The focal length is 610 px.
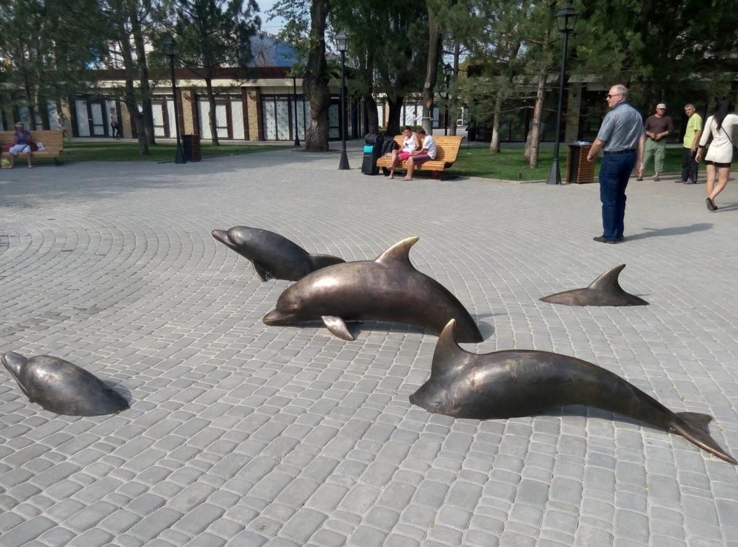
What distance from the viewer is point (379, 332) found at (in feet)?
17.8

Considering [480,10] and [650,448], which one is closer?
[650,448]

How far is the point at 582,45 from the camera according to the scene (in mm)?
16391

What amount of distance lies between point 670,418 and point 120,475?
3.20 metres

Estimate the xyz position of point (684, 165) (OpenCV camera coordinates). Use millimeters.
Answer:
(7939, -2726, 15320)

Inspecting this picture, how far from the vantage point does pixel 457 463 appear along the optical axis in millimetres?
3389

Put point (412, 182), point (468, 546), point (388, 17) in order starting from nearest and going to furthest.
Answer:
point (468, 546)
point (412, 182)
point (388, 17)

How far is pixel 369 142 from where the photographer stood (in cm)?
1745

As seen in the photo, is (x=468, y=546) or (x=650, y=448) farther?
(x=650, y=448)

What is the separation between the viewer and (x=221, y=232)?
21.3 feet

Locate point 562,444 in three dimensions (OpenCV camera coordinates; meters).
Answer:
(1.14, 1.01, 3.58)

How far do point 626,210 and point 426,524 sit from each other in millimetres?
9956

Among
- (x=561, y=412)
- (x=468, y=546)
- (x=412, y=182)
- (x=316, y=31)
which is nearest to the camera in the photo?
(x=468, y=546)

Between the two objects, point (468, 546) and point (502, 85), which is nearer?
point (468, 546)

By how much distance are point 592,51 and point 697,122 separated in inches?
126

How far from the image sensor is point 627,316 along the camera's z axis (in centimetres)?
572

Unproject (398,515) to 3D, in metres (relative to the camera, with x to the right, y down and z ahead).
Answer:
(0.14, 1.17, 2.94)

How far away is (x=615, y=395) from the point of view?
3.72m

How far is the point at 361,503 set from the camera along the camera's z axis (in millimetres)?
3039

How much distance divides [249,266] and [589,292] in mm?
4025

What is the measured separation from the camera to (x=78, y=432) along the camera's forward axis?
3770 millimetres

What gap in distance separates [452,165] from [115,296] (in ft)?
41.8

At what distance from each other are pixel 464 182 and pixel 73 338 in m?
12.0
